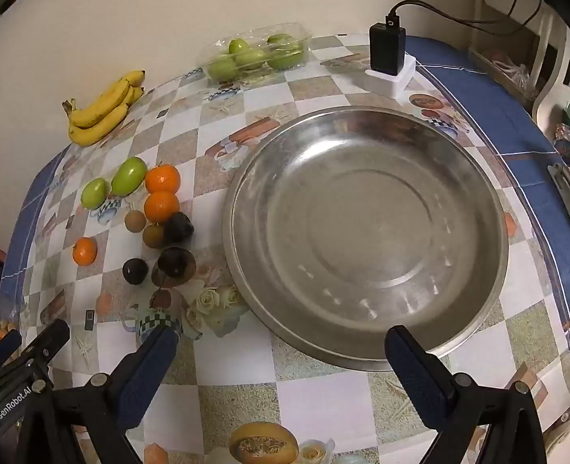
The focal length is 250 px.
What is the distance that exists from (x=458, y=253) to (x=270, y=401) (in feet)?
0.617

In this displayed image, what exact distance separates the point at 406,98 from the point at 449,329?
0.930 feet

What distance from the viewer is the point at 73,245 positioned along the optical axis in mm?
266

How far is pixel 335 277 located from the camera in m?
0.181

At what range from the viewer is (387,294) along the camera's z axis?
0.168 meters

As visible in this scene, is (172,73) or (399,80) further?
(172,73)

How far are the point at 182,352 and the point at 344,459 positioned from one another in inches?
6.01

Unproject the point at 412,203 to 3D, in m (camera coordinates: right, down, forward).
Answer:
(0.112, -0.027, 0.196)

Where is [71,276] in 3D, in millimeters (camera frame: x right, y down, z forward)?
(-294, 52, 241)

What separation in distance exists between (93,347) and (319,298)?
248 mm

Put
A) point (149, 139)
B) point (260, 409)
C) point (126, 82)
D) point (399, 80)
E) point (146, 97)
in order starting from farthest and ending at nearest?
1. point (146, 97)
2. point (126, 82)
3. point (149, 139)
4. point (399, 80)
5. point (260, 409)

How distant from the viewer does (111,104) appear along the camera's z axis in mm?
358

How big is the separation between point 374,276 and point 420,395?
0.120 meters

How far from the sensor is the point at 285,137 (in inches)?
8.70

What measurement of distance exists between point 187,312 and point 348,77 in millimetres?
362

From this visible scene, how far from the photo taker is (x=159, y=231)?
21.3cm

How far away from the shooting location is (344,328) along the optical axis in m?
0.160

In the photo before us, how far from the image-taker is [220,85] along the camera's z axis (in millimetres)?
352

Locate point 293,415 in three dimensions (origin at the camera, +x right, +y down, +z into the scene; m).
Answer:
(0.007, 0.127, 0.137)

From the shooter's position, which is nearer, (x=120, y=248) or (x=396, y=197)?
(x=396, y=197)

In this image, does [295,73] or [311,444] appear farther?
[295,73]

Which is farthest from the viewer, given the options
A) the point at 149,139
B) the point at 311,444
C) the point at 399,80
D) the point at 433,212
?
the point at 149,139

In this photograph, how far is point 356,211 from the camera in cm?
20.3
